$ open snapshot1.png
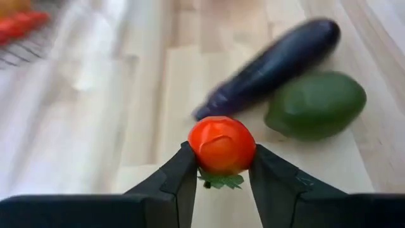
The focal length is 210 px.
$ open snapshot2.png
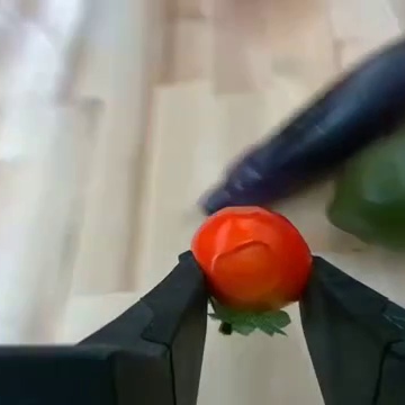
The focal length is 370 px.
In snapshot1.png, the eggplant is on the right.
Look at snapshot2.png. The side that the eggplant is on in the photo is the right.
